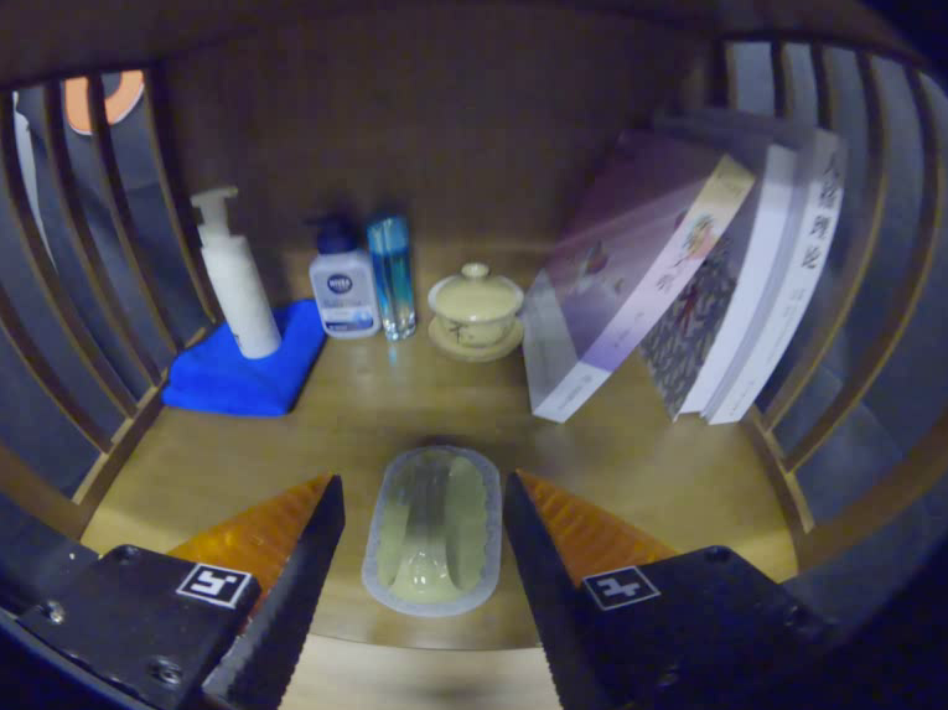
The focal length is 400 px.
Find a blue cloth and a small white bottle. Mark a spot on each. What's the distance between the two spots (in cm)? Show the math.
Blue cloth: at (221, 383), depth: about 30.8 cm
Small white bottle: at (342, 265), depth: about 33.8 cm
Gap across the image: about 15.7 cm
Depth gap = 33.8 - 30.8 = 3.0 cm
Distance = sqrt(gap across the image^2 + depth gap^2) = sqrt(15.7^2 + 3.0^2) = 16.0 cm
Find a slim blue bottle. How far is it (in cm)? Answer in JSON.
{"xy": [386, 232], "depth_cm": 31.1}
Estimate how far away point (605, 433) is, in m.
0.27
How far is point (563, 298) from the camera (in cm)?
30.4
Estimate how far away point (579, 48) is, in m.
0.23
